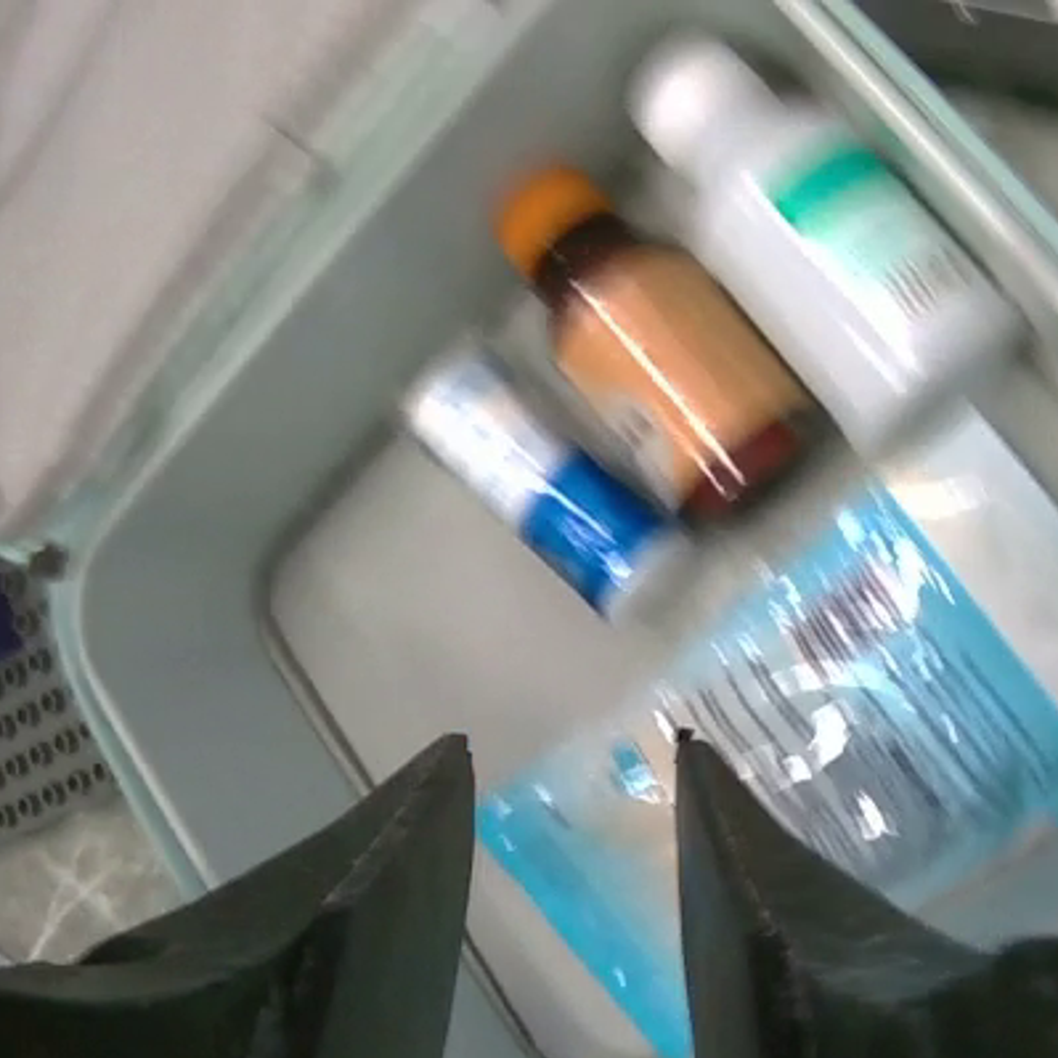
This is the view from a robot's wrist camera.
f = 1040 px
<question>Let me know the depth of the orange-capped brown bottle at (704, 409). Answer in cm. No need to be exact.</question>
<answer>24 cm.</answer>
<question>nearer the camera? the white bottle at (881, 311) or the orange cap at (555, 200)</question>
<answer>The white bottle.</answer>
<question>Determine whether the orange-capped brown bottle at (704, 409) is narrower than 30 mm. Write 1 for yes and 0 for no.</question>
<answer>0</answer>
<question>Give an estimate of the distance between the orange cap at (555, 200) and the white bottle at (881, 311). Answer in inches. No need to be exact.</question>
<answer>4 in.</answer>
